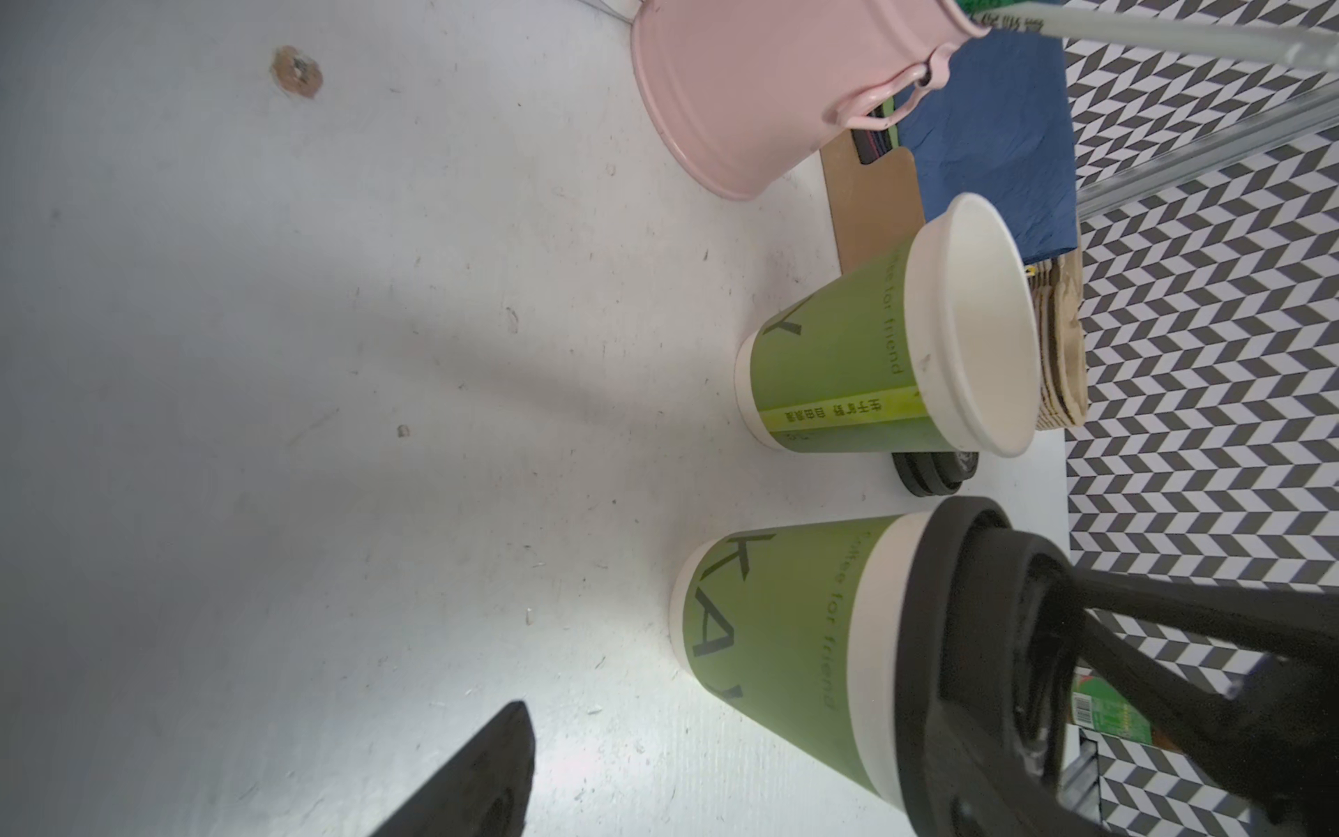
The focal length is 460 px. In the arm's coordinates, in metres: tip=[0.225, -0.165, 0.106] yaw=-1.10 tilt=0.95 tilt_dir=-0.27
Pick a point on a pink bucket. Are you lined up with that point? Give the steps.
Pink bucket: pixel (760, 77)
Spot straight below the gripper: (532, 644)
Error right in the image: about 0.051 m
Error up in the image: about 0.196 m
Image right, in the arm's axes = (cos(yaw), sin(yaw)) = (cos(-1.10), sin(-1.10)) = (0.454, -0.891)
Image up, in the arm's axes = (-sin(yaw), cos(yaw)) = (0.891, 0.454)
Move = error right * image right + error up * image up = 0.051 * (0.454, -0.891) + 0.196 * (0.891, 0.454) = (0.198, 0.044) m
New position = tip + move = (0.225, -0.165) + (0.198, 0.044) = (0.423, -0.121) m
Distance to move = sqrt(0.198^2 + 0.044^2) = 0.203 m
Lined up (within 0.02 m)? 0.203 >= 0.02, so no
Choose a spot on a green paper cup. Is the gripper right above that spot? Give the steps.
Green paper cup: pixel (899, 361)
Spot straight below the gripper: (532, 644)
Error right in the image: about 0.087 m
Error up in the image: about 0.090 m
Image right, in the arm's axes = (cos(yaw), sin(yaw)) = (cos(-1.10), sin(-1.10)) = (0.454, -0.891)
Image up, in the arm's axes = (-sin(yaw), cos(yaw)) = (0.891, 0.454)
Move = error right * image right + error up * image up = 0.087 * (0.454, -0.891) + 0.090 * (0.891, 0.454) = (0.120, -0.037) m
New position = tip + move = (0.225, -0.165) + (0.120, -0.037) = (0.345, -0.202) m
Distance to move = sqrt(0.120^2 + (-0.037)^2) = 0.126 m
Lined up (within 0.02 m)? 0.126 >= 0.02, so no
